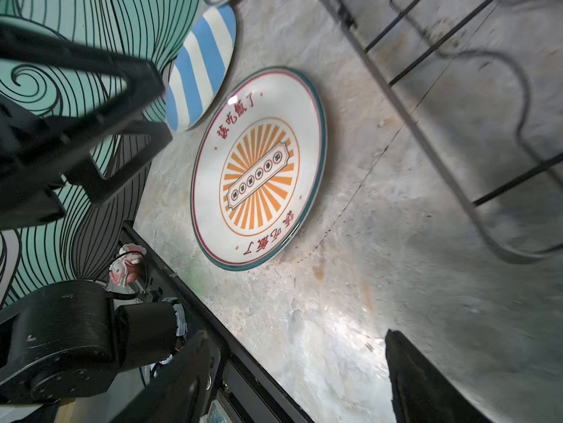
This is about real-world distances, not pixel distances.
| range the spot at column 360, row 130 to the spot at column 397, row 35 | 7.5 cm |
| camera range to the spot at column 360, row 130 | 19.1 cm |
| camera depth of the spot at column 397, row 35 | 18.2 cm |
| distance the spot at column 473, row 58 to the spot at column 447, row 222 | 10.1 cm |
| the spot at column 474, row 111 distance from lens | 13.9 cm |
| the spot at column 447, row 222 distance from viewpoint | 14.1 cm |
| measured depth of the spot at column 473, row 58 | 14.3 cm |
